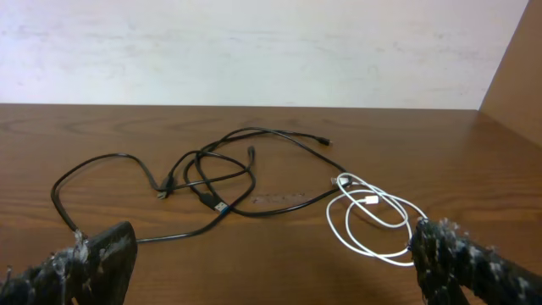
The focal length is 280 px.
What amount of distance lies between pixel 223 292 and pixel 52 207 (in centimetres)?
24.7

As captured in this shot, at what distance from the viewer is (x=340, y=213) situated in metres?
0.335

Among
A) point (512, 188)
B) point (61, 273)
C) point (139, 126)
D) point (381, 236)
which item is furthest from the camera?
point (139, 126)

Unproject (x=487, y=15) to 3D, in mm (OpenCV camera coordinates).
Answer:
(431, -267, 536)

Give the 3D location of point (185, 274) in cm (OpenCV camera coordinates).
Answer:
(-8.0, 11.8, 26.3)

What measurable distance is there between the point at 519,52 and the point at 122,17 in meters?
0.780

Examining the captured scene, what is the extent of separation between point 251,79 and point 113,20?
0.926 ft

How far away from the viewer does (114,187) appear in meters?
0.366

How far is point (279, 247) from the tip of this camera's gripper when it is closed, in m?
0.208

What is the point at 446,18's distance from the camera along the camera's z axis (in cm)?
53.5

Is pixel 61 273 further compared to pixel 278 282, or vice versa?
pixel 278 282

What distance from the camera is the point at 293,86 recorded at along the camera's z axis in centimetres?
59.4

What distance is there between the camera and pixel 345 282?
25.8 centimetres

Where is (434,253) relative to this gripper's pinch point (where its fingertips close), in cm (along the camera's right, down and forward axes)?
(5.0, -0.4, -1.3)

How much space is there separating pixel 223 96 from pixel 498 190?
1.655 ft

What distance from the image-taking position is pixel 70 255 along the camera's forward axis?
0.071 m

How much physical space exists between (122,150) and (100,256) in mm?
418

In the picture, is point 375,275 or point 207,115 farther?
point 207,115

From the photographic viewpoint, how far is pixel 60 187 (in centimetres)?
36.4

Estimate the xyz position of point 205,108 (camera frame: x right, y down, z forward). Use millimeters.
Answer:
(-137, -94, 597)

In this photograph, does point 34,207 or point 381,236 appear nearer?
point 381,236

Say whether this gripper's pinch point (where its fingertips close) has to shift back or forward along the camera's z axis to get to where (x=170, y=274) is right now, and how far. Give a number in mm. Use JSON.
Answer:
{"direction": "forward", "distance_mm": 168}

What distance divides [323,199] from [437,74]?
0.440m

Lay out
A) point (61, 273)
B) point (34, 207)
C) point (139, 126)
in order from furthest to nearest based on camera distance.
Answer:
point (139, 126), point (34, 207), point (61, 273)

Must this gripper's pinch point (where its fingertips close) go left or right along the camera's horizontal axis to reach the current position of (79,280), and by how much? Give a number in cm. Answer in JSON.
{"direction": "left", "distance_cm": 4.7}

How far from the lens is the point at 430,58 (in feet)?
1.879

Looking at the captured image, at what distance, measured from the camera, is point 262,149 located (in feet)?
1.499
